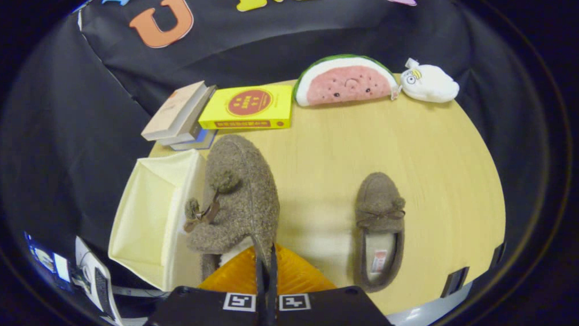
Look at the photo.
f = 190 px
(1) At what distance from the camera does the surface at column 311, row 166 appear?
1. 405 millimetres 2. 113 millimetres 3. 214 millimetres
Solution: 1.
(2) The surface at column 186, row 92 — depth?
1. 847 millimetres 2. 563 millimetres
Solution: 2.
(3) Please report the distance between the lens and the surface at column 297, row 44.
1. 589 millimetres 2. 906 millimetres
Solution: 1.
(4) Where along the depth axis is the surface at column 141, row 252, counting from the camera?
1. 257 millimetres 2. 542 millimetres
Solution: 1.
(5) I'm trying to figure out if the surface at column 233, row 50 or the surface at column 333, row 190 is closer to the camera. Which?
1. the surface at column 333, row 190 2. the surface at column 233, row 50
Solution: 1.
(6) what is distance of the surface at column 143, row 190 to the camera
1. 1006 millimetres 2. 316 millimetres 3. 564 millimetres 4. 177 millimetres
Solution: 2.
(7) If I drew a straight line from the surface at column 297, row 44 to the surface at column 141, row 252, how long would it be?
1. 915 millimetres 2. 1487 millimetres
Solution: 1.
